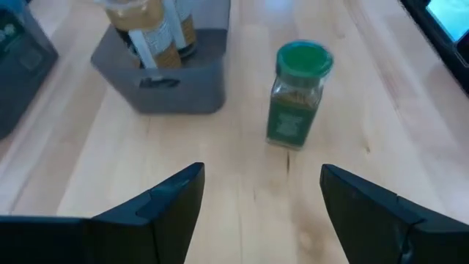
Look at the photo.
**Question:** If I nudge the green-lidded jar at [305, 59] closer to the tan-lidded spice jar at [135, 15], which way does it travel in the photo, left or right?
**Answer:** left

**Question:** Do you disagree or agree: the gripper isn't to the left of the green-lidded jar at [305, 59] in the wrist camera image.
**Answer:** disagree

**Question:** Where would the tan-lidded spice jar at [135, 15] land, top or bottom, once the image is given a quarter-turn clockwise?
**Answer:** top

